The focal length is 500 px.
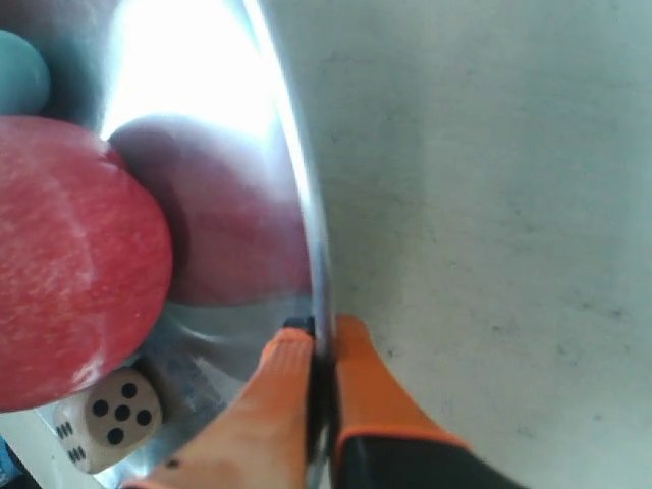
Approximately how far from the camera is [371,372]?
9.0 cm

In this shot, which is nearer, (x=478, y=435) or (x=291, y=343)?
(x=291, y=343)

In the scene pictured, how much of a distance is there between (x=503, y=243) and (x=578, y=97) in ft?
0.138

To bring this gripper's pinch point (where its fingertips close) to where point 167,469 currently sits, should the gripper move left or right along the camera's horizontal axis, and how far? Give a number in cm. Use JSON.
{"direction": "left", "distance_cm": 1.9}

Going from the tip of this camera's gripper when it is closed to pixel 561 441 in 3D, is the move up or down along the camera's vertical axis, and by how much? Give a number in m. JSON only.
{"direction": "down", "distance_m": 0.028}

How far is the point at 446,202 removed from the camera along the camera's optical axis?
151mm

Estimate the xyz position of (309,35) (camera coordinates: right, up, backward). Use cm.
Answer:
(-0.5, 6.5, -17.2)

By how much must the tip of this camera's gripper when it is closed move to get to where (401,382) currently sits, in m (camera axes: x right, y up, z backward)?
(0.027, -0.022, -0.052)

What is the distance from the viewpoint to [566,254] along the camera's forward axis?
12.8cm

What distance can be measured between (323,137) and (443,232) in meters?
0.055

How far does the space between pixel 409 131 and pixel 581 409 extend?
9.1 centimetres

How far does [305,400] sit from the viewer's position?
82mm

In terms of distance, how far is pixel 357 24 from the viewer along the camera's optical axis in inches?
6.32

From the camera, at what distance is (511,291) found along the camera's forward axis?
0.463 ft

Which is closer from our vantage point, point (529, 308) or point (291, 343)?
point (291, 343)

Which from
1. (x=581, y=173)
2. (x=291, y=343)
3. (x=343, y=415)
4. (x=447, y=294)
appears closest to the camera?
(x=343, y=415)

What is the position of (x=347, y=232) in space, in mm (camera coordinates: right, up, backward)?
(8, -3, -176)

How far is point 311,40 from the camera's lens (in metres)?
0.172

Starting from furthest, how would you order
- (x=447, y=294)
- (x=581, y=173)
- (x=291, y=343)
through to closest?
(x=447, y=294) → (x=581, y=173) → (x=291, y=343)

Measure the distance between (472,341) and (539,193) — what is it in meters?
0.050

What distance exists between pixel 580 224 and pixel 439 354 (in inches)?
2.40

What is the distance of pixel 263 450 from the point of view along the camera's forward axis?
67 mm

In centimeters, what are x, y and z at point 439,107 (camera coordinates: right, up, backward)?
(3.3, 3.4, -14.6)

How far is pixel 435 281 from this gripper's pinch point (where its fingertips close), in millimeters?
54

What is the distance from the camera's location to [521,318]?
14.1 cm

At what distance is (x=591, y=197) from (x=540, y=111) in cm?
2.4
